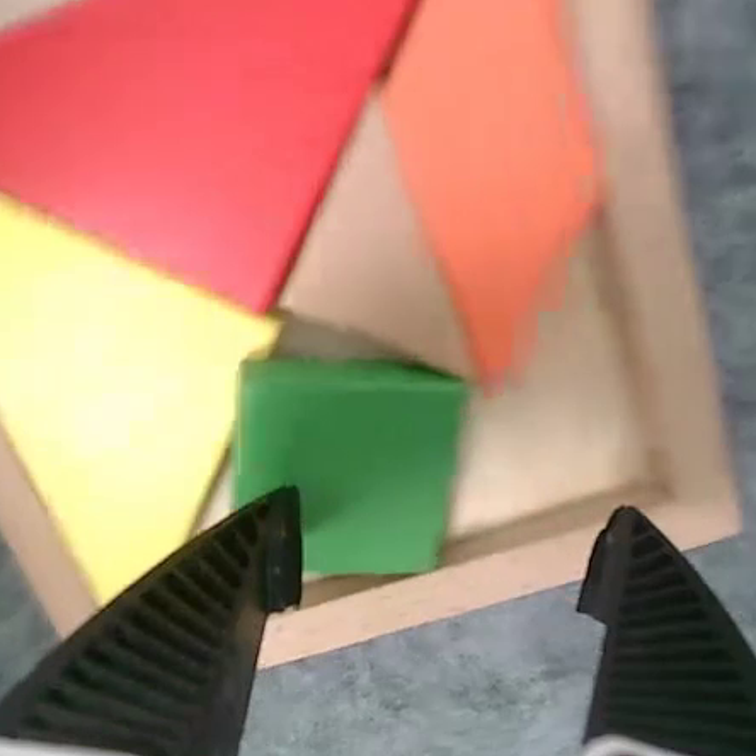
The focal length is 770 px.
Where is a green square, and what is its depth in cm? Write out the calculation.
Location: (348, 463)
Endpoints: (231, 463), (456, 472)
Apparent size = √((456 − 231)² + (472 − 463)²) = 225 px
True size ≈ 3.6 cm
Distance = focal length × true size ÷ apparent size = 770 × 3.6 ÷ 225 = 12.3 cm
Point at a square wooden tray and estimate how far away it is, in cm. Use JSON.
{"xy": [688, 412], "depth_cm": 12.5}
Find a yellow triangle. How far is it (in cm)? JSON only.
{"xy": [77, 377], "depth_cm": 12.8}
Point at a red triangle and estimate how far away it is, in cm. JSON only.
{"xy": [179, 123], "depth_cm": 11.3}
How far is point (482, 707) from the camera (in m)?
0.160
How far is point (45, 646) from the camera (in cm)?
16.2
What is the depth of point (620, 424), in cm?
13.4
